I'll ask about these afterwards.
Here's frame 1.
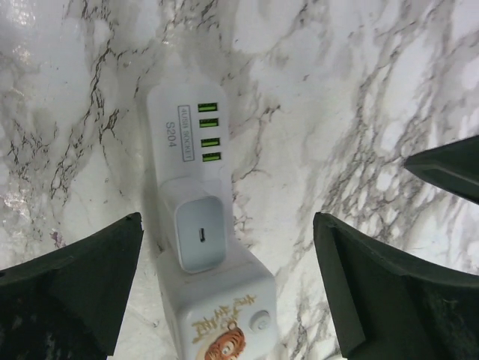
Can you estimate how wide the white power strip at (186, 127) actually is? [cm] 5.6 centimeters
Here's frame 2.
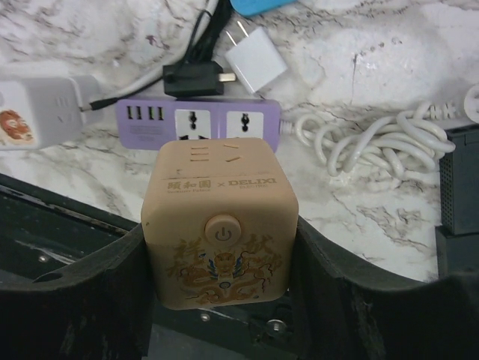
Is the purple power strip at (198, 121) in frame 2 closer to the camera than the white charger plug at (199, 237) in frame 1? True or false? False
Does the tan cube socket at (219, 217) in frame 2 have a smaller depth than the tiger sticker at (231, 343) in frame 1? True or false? True
